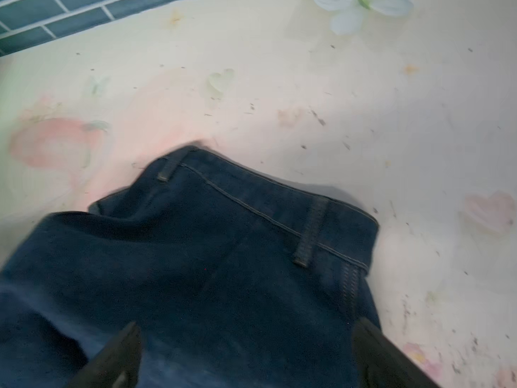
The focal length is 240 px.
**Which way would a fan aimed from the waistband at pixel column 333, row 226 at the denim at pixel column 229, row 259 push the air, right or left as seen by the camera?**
Left.

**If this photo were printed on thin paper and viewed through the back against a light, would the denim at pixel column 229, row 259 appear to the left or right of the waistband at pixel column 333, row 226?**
Right.

